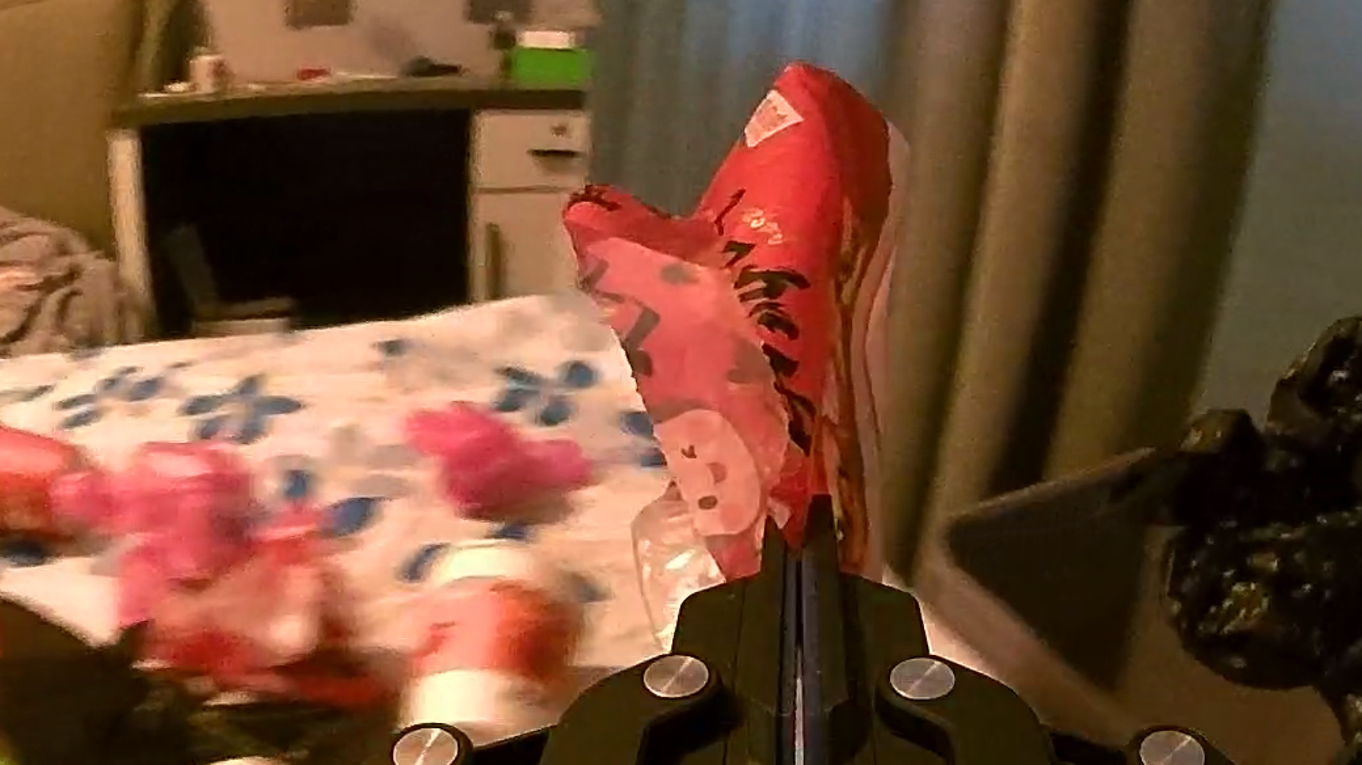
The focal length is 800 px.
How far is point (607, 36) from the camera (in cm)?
130.1
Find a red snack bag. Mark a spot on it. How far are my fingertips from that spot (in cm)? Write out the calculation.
Where the fingertips would meet: at (797, 534), depth: about 13.1 cm
Red snack bag: at (746, 311), depth: about 13.4 cm
Ahead = object depth - fingertip depth = 13.4 - 13.1 = 0.3 cm
Right of the fingertips: about -0.9 cm
Down from the fingertips: about -3.7 cm
Distance = sqrt(ahead^2 + right^2 + down^2) = sqrt(0.3^2 + (-0.9)^2 + (-3.7)^2) = 3.8 cm
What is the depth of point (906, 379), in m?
0.625
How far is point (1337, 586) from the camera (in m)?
0.151
